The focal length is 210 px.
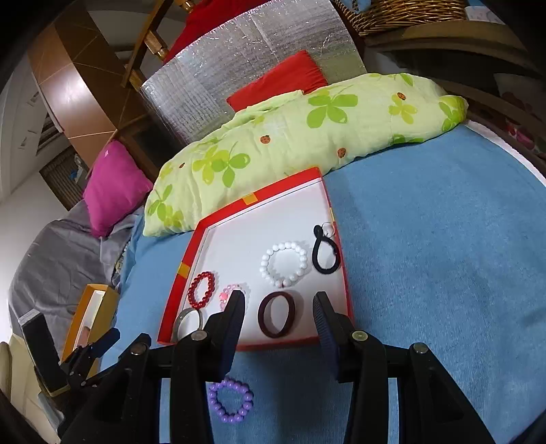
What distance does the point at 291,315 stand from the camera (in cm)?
20.6

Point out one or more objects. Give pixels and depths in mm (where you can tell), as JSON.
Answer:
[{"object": "black hair tie", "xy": [326, 254]}, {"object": "white bead bracelet", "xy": [285, 264]}, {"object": "red bead bracelet", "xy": [201, 289]}, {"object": "red box", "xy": [285, 186], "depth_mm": 357}, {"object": "green leaf-print pillow", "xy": [307, 129], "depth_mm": 322}, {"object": "maroon hair band", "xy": [276, 314]}]

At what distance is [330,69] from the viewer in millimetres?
627

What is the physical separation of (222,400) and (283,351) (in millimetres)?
94

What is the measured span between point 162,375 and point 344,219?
0.258 meters

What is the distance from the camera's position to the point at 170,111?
80.1 cm

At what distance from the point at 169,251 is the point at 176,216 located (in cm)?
10.3

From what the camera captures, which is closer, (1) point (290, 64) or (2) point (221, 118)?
(1) point (290, 64)

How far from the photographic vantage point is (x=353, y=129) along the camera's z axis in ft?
0.968

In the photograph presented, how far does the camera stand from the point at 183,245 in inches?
18.30

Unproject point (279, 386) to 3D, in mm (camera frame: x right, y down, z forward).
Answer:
(3, 139, 166)

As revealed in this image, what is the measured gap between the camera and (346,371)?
0.065 metres

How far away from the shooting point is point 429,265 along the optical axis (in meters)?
0.169

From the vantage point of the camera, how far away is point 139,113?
766mm

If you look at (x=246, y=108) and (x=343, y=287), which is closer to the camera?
(x=343, y=287)

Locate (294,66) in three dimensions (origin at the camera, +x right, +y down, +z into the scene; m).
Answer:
(0.072, -0.692, 0.618)

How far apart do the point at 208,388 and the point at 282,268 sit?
177 millimetres
